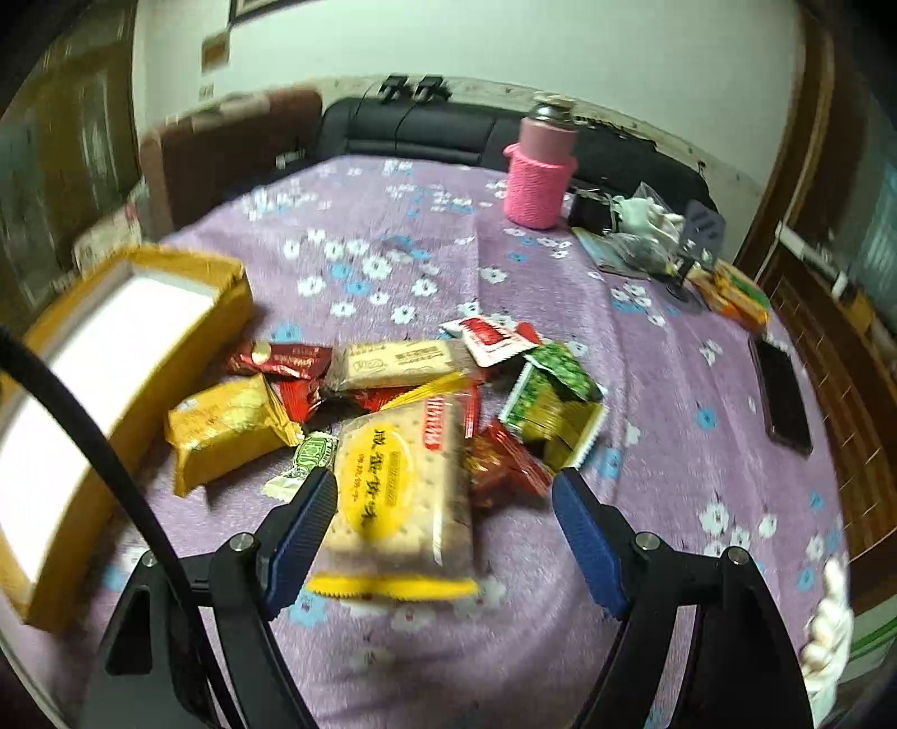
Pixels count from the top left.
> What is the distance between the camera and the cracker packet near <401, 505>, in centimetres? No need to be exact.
around 13 centimetres
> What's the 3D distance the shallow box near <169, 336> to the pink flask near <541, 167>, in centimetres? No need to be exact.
around 42 centimetres
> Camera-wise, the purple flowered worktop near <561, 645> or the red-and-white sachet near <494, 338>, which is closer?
the purple flowered worktop
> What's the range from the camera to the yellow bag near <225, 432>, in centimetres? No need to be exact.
around 15 centimetres
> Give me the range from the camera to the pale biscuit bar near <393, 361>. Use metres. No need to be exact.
around 0.20 metres
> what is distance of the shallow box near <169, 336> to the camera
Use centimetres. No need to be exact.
around 22 centimetres
